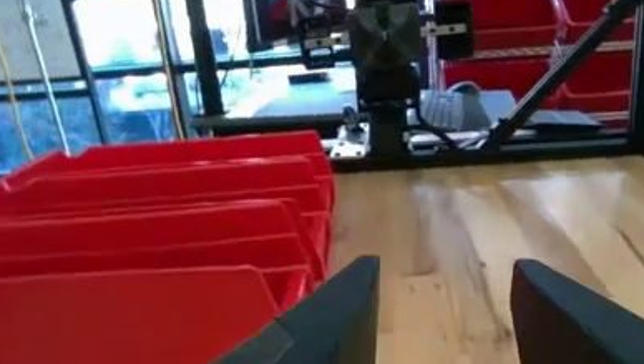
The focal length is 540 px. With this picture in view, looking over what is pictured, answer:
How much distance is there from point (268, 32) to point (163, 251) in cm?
89.4

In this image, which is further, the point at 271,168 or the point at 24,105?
the point at 24,105

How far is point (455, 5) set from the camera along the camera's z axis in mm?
560

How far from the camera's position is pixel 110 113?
3.557 m

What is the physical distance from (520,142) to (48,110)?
335.8cm

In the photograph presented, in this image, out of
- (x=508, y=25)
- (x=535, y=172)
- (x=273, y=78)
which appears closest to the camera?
(x=535, y=172)

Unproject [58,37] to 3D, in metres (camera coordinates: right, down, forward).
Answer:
(-1.516, -0.843, 3.380)

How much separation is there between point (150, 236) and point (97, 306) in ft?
0.287

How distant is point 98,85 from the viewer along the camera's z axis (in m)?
3.521

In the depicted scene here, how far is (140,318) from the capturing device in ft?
1.053

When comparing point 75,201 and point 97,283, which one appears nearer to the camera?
point 97,283

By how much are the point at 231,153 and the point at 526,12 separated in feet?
7.572

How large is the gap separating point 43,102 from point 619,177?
138.28 inches

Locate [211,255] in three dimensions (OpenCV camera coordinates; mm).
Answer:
(-78, 53, 403)

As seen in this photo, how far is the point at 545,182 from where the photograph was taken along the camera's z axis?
64.2 cm

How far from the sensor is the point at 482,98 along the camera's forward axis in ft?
4.833

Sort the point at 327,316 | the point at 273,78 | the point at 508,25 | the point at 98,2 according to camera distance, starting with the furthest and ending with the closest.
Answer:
1. the point at 98,2
2. the point at 508,25
3. the point at 273,78
4. the point at 327,316

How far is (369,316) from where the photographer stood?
86mm

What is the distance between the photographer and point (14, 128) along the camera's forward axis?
3485mm

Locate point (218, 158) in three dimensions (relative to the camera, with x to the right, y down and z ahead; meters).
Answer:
(-0.103, -0.024, 0.568)

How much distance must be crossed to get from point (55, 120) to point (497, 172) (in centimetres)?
335.7

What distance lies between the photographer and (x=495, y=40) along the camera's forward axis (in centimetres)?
241.5

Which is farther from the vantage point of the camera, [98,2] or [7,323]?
[98,2]
